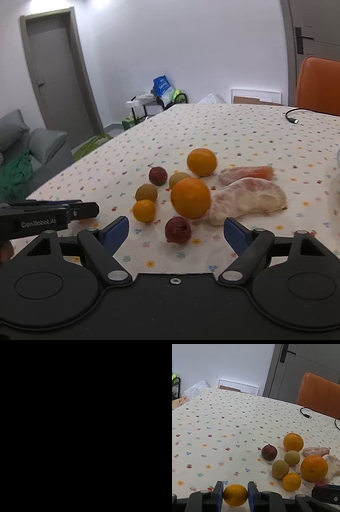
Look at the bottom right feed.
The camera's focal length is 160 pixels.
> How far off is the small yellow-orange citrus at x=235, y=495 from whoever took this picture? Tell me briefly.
5.0 inches, roughly.
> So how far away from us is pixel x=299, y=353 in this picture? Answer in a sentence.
It's roughly 62.2 inches from the lens.
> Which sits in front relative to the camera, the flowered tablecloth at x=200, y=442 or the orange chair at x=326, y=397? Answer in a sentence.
The flowered tablecloth is closer.
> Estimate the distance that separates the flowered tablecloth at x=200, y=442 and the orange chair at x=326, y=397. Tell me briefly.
Around 29.8 inches.
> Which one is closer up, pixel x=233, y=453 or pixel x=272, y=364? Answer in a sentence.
That would be pixel x=233, y=453.
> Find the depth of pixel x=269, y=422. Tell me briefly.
Depth: 15.6 inches.
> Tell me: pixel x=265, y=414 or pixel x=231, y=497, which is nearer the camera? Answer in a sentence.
It's pixel x=231, y=497.
